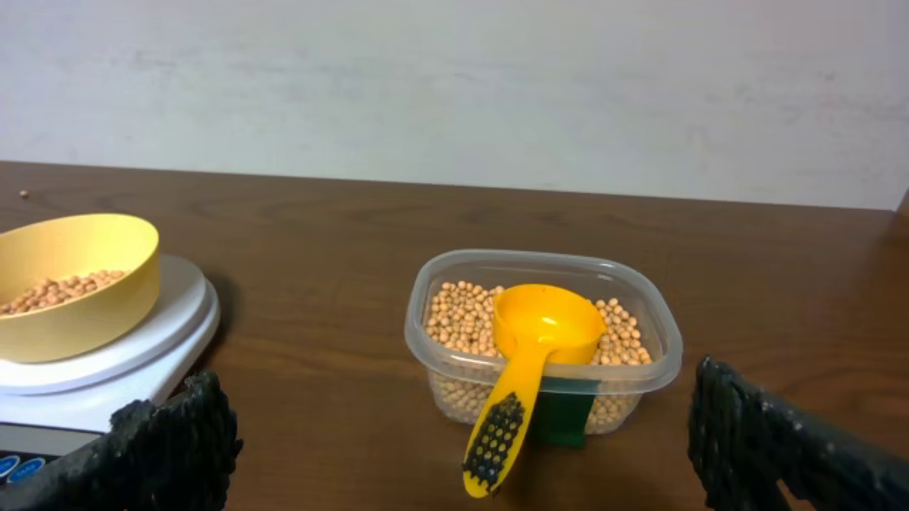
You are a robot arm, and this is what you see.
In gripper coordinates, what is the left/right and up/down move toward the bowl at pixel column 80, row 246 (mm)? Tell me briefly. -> Move 271mm left and 62mm down.
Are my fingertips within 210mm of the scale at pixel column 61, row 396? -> no
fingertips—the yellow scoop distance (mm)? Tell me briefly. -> About 199mm straight-line.
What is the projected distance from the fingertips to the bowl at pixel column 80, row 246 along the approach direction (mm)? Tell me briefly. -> Around 231mm to go.
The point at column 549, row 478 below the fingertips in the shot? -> Yes.
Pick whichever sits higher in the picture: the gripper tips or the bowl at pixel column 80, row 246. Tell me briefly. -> In the picture, the bowl at pixel column 80, row 246 appears higher than the gripper tips.
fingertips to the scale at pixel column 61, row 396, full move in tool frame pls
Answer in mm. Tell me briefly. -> The gripper should go 231mm left, 118mm down and 137mm forward.
